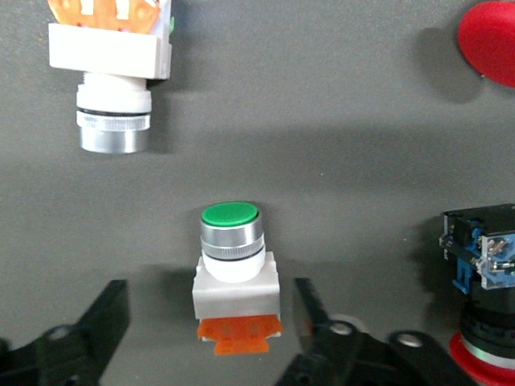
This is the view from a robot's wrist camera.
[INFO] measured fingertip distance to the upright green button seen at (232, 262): 34 mm
